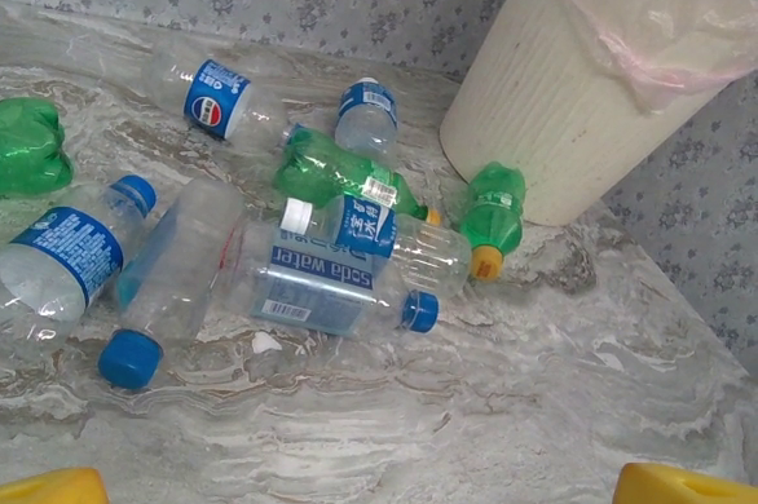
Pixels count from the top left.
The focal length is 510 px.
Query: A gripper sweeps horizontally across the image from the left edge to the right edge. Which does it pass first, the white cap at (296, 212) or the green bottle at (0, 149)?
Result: the green bottle
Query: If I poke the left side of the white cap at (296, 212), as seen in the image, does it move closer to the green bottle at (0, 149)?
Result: no
